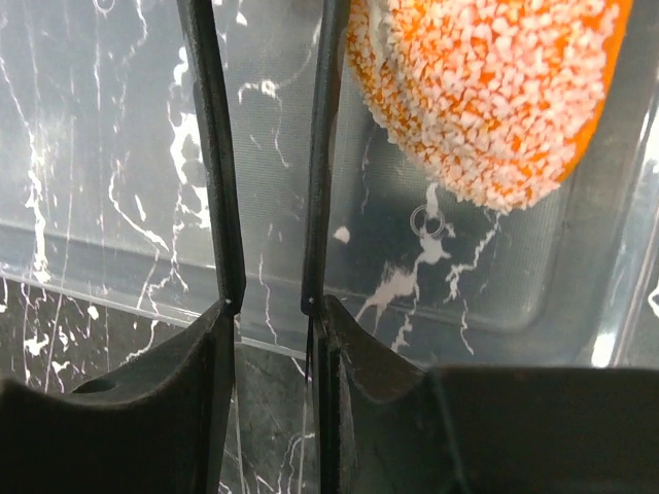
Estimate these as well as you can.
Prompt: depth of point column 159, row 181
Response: It's 18.0 centimetres away.

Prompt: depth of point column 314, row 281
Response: It's 14.2 centimetres away.

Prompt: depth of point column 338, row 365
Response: It's 9.2 centimetres away.

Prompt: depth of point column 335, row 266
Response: It's 16.3 centimetres away.

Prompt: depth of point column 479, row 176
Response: It's 11.5 centimetres away.

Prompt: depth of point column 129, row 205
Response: It's 18.9 centimetres away.

